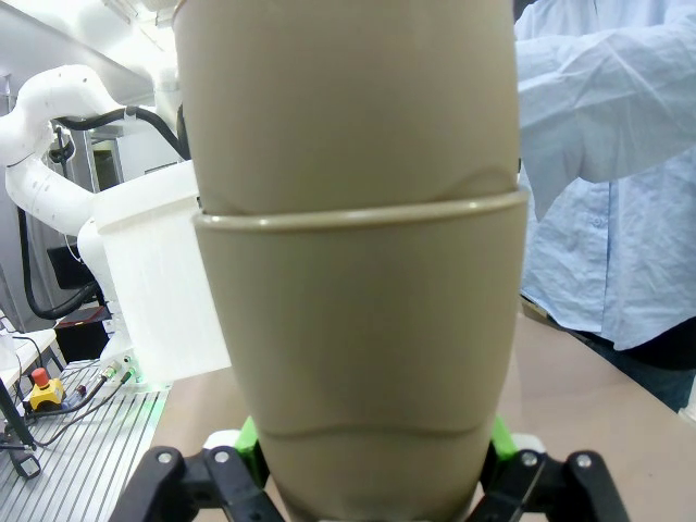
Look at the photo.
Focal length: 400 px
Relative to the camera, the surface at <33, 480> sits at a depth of 51.0cm.
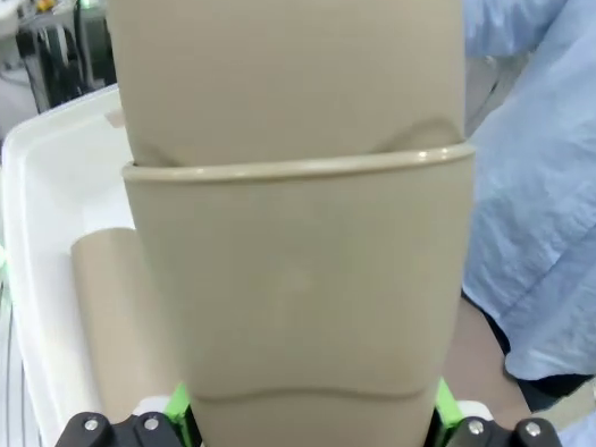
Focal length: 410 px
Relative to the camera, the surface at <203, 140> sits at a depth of 6.0cm.
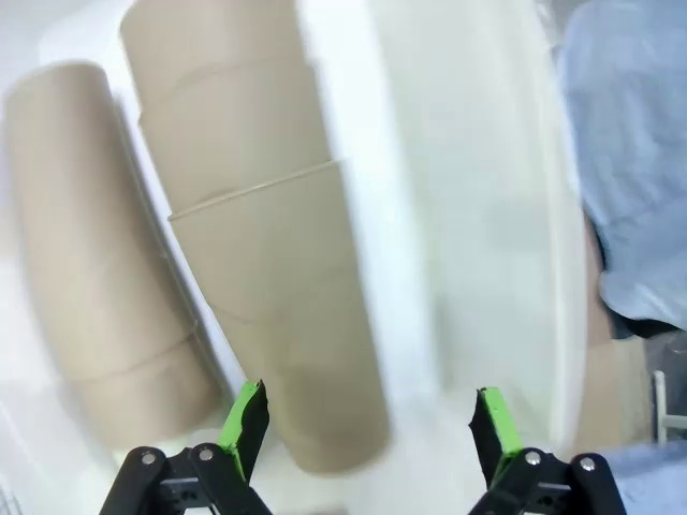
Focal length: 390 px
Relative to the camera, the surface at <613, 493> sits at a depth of 6.3cm.
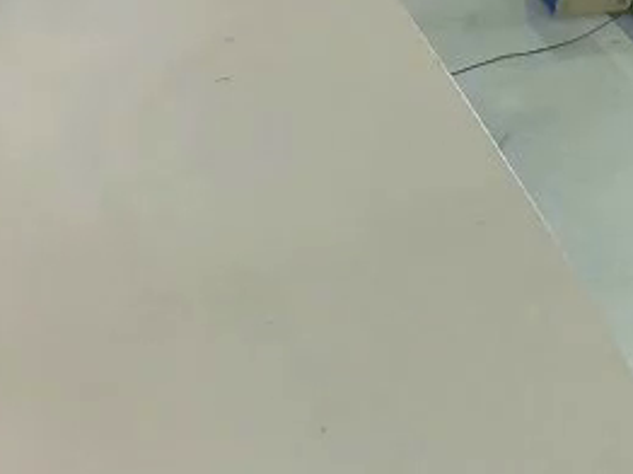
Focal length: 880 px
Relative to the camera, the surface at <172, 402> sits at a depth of 53.1cm.
